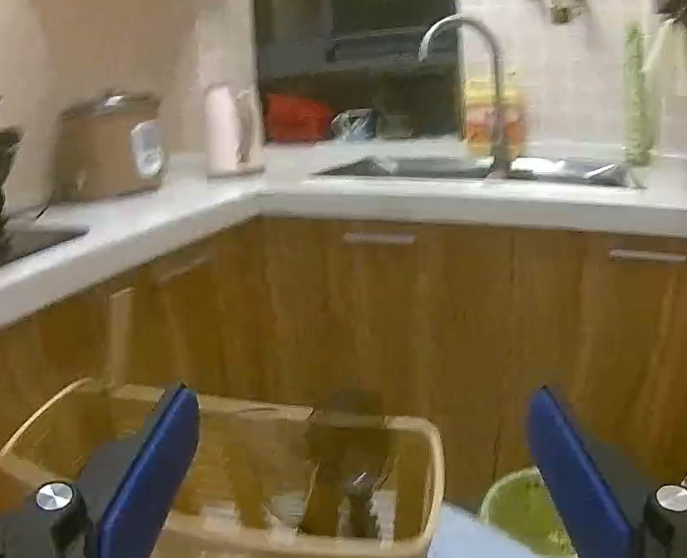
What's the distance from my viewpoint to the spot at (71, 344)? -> It's roughly 67 cm from the lens.
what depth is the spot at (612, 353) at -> 86 cm or so.
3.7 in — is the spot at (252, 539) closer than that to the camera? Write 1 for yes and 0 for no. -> 0
